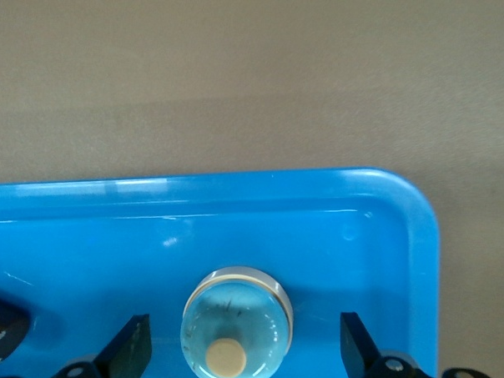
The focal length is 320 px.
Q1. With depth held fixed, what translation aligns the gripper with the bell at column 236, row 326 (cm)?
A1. 0.4 cm to the left / 0.2 cm down

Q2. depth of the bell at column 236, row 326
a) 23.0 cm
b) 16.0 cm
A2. b

